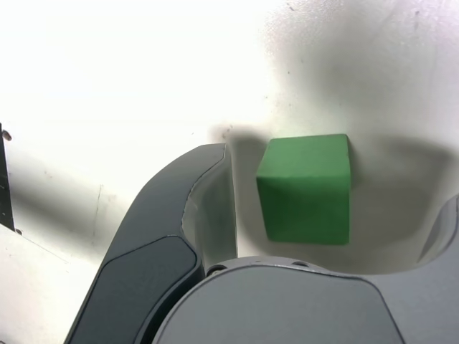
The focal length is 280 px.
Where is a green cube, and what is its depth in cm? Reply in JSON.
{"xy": [303, 175], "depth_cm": 11.8}
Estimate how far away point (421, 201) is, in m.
0.150
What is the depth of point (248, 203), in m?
0.186
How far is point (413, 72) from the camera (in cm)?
12.0
